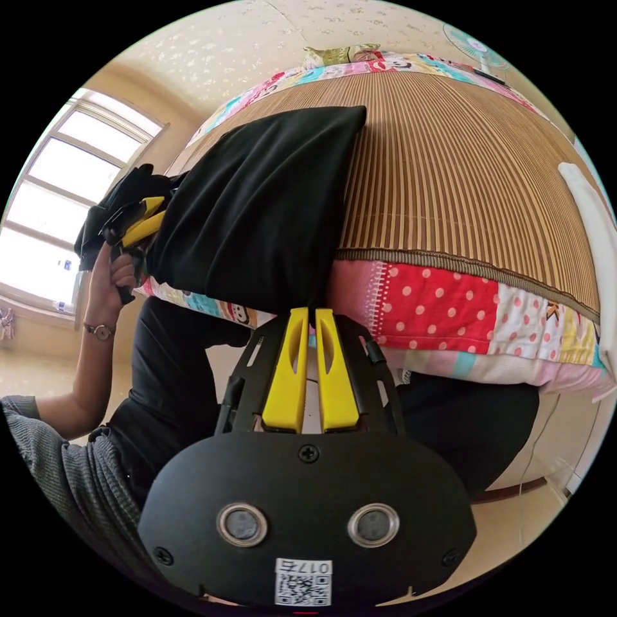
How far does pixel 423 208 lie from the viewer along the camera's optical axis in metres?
0.16

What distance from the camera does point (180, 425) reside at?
12.31 inches

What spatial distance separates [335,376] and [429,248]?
0.16m

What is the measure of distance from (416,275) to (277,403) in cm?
16.7

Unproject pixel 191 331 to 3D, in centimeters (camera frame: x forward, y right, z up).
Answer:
(45.3, -33.6, -4.6)

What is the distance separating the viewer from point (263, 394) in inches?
2.65

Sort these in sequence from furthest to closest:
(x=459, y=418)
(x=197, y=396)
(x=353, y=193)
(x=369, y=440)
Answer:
(x=197, y=396) → (x=353, y=193) → (x=459, y=418) → (x=369, y=440)

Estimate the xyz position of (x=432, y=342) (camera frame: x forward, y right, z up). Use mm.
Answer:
(158, 125, -27)

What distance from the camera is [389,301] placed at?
0.564ft

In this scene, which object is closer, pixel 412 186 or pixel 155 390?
pixel 412 186

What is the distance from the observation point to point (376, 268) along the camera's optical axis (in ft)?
0.57

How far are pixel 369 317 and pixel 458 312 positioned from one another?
93 millimetres

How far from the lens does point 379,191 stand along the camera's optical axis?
182 millimetres

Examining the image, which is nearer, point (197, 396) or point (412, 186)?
point (412, 186)

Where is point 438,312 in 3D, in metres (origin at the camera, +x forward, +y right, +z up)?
(0.151, 0.125, 0.004)

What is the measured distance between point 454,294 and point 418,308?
0.129 feet

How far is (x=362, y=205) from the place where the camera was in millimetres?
189

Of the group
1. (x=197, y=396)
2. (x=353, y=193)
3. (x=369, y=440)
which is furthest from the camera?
(x=197, y=396)

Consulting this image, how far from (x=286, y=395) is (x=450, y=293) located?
6.74 inches

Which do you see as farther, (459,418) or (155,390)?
(155,390)

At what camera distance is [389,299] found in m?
0.17

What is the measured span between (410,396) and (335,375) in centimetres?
23.1

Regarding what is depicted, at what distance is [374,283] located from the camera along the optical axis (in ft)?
0.58
